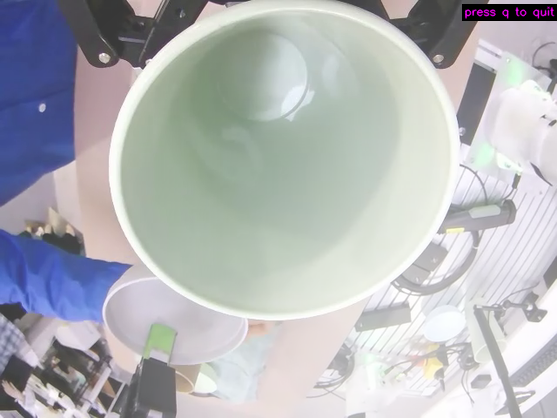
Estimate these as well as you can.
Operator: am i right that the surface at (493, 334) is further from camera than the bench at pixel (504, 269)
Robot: No
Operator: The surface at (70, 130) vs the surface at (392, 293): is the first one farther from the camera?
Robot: No
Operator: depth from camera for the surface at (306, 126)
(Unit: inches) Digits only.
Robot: 6.7
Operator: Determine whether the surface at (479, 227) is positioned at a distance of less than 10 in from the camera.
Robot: No
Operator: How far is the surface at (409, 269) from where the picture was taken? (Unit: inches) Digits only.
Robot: 25.5
